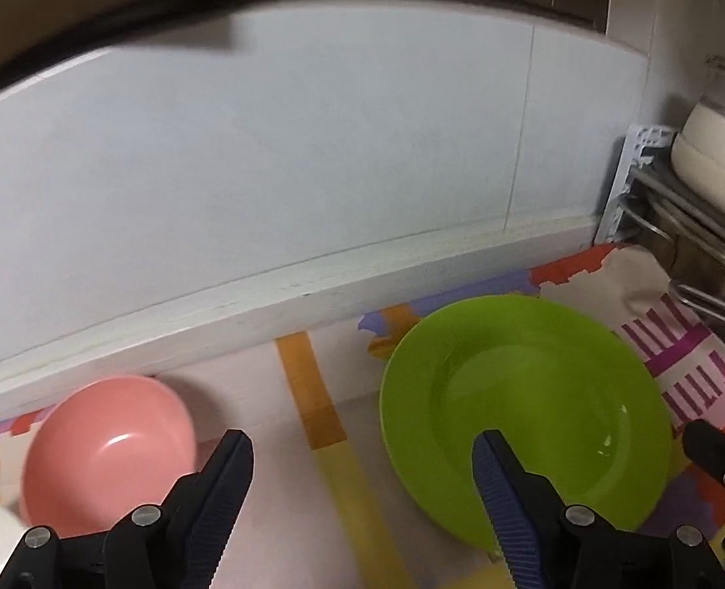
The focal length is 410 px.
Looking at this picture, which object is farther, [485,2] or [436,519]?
[485,2]

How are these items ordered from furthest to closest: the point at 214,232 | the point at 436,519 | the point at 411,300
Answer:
1. the point at 411,300
2. the point at 214,232
3. the point at 436,519

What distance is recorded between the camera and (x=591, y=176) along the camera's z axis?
0.35 m

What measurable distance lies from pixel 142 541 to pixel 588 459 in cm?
26.0

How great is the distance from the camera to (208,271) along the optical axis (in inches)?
10.54

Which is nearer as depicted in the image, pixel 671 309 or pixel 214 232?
pixel 214 232

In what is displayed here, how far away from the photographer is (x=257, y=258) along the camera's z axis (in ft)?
0.92

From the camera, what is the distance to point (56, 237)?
202 millimetres

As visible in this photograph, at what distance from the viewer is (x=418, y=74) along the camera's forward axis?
236 mm

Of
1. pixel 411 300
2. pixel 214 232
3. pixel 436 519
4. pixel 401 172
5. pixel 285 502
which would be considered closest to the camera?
pixel 436 519

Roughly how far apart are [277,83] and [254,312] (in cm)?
15.9

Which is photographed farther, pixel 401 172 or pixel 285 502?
pixel 401 172

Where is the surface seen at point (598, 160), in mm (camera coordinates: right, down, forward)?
(237, -141, 344)

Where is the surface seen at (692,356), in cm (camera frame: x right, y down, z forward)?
(31.2, 5.0, 28.5)

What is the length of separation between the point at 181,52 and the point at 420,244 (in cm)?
22.8

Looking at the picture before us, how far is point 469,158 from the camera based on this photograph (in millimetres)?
293

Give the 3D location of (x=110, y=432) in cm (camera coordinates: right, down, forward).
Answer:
(-16.8, 8.7, 21.8)

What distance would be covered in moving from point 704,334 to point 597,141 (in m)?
0.21

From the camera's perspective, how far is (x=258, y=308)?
28.6 cm

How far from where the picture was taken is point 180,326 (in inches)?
10.68

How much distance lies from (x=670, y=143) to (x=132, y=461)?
553 millimetres

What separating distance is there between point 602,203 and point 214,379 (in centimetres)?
42.4

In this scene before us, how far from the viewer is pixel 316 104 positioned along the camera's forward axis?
8.93 inches
